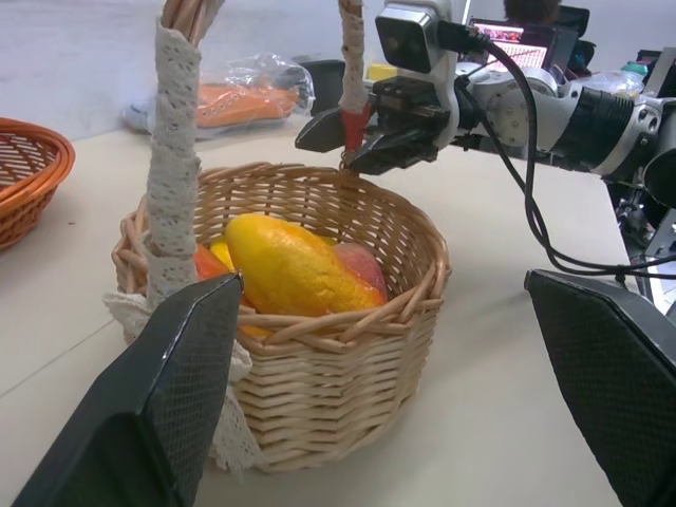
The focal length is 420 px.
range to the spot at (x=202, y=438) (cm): 7
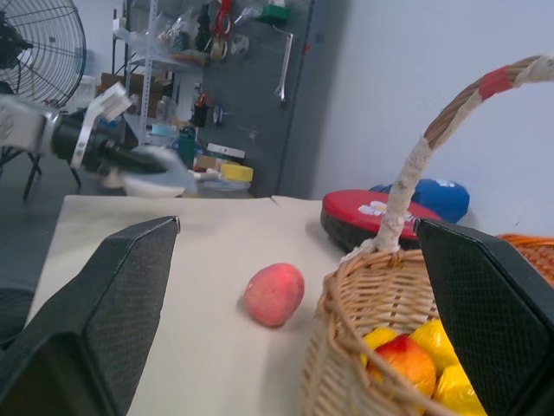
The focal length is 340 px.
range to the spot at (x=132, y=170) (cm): 43
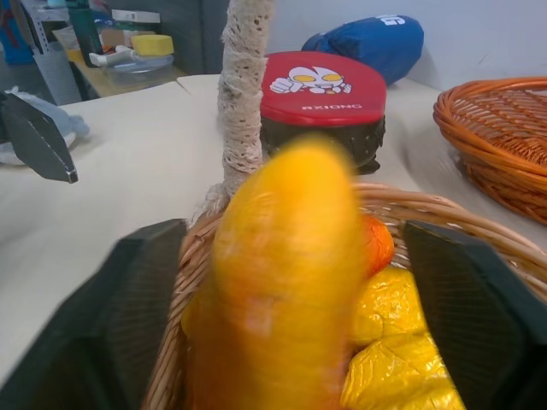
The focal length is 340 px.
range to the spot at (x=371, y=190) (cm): 21
